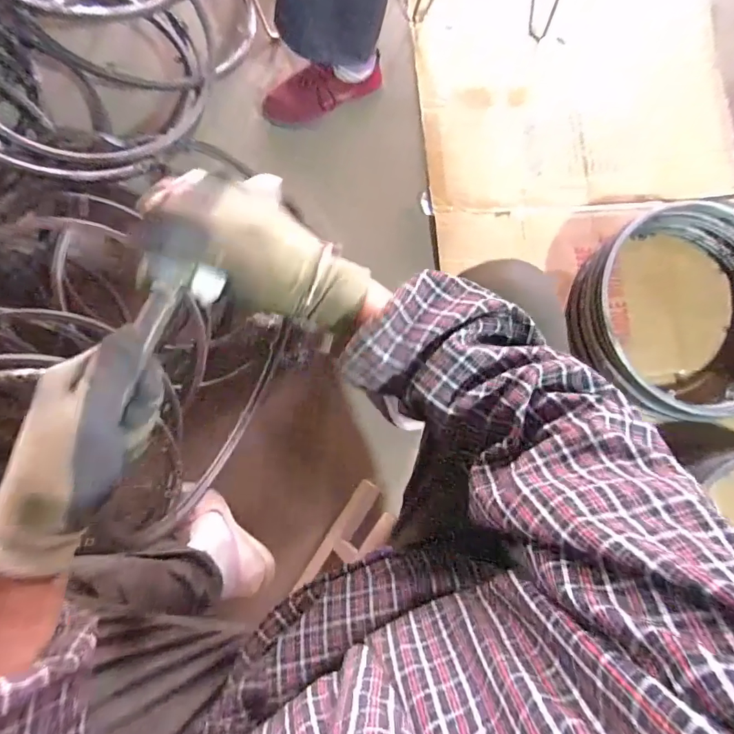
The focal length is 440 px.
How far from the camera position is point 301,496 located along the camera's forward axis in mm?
803

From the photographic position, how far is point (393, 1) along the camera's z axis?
3.111ft

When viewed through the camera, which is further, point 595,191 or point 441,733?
point 595,191

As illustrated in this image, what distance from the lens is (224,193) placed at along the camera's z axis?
0.309m

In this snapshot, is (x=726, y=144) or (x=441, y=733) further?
(x=726, y=144)

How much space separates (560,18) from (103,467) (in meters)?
1.258

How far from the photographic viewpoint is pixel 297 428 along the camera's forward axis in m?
0.815

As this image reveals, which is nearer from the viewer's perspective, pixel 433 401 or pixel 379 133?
pixel 433 401

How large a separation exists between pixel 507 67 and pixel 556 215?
0.388m

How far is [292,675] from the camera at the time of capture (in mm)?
345

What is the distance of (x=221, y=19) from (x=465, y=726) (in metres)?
1.255

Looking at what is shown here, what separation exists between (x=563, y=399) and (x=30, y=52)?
1.064m

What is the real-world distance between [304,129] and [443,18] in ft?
1.408

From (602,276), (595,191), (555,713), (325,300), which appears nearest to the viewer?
(555,713)

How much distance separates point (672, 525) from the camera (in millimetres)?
225

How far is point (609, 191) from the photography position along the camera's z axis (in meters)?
1.020

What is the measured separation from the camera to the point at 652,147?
0.964m

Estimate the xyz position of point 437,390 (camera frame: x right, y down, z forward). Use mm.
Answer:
(53, 17, 330)

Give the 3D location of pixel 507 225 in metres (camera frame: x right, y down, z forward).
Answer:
(0.290, -0.294, 0.883)

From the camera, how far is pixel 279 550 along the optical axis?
0.772 meters

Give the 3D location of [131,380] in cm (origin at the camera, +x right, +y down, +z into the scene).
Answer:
(-15.7, 0.8, 29.8)

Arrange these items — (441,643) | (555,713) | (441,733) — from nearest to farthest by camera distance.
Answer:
1. (555,713)
2. (441,733)
3. (441,643)

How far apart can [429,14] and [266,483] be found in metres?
1.075
